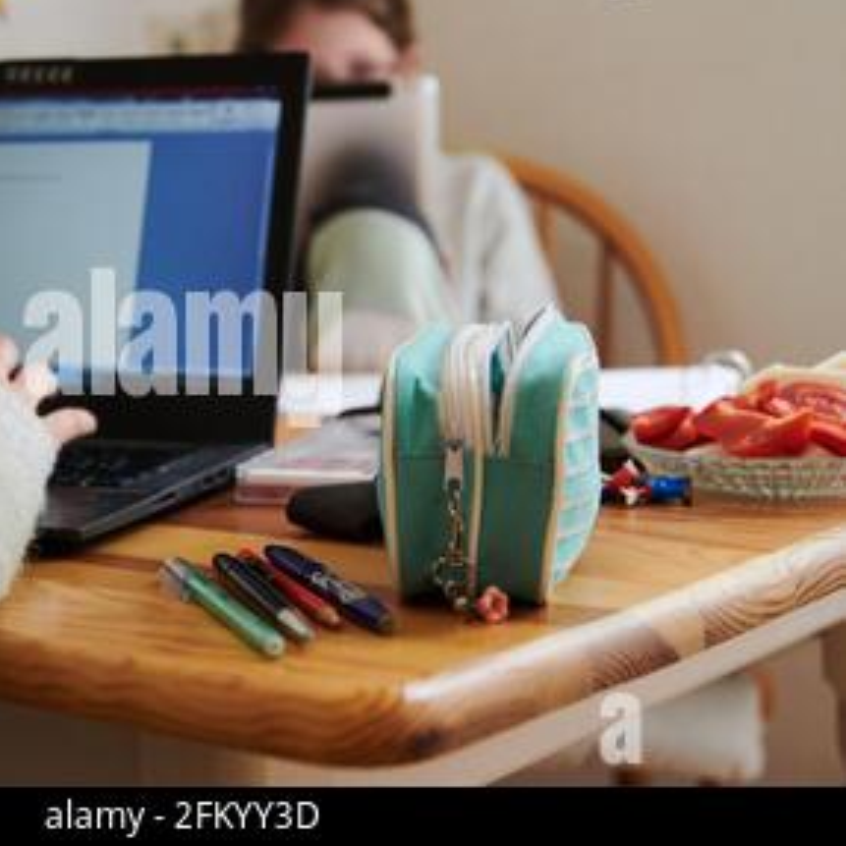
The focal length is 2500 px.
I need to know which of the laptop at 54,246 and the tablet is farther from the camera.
tablet
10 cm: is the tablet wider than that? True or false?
True.
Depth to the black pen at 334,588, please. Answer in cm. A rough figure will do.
130
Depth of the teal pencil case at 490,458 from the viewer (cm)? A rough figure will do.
129
